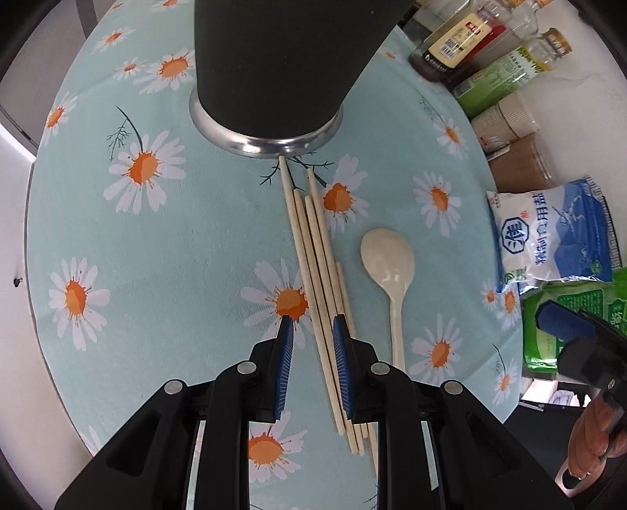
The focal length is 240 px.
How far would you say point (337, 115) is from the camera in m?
0.161

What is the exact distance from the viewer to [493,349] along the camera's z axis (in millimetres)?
200

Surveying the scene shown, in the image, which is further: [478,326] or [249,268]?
[478,326]

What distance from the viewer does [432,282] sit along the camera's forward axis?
176 mm

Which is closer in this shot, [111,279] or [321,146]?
[111,279]

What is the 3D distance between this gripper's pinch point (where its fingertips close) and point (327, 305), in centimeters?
1.9

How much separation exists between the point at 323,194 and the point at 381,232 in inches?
1.85

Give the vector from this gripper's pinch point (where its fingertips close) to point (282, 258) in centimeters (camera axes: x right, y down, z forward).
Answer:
(-1.9, -3.7, 1.3)

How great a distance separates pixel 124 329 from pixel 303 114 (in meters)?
0.168

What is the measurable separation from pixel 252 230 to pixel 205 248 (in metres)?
0.030

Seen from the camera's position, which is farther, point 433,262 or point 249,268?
point 433,262

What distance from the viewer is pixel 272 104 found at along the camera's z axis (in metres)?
0.108

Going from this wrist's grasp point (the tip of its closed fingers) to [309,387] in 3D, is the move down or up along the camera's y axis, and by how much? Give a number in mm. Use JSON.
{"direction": "down", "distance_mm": 45}

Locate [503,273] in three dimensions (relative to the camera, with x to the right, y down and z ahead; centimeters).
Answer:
(20.7, 1.2, 20.7)

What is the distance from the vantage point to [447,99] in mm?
222

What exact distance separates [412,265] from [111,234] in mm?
203

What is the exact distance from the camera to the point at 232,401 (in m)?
0.061

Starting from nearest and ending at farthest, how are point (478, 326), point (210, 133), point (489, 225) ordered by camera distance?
point (210, 133) → point (478, 326) → point (489, 225)

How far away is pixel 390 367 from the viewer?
7.7 centimetres

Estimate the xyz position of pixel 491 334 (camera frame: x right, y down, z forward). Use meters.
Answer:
(0.188, 0.076, 0.199)

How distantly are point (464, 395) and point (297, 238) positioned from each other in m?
0.120

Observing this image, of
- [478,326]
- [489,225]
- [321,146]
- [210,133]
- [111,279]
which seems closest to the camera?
[111,279]

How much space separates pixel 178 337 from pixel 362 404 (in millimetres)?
109

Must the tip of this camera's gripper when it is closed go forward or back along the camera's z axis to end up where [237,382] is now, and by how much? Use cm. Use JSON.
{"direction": "back", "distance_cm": 6.0}

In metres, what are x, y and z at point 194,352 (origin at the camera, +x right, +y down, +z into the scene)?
(-0.070, 0.052, 0.122)

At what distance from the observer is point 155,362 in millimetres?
113

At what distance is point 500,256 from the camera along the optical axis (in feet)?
0.681
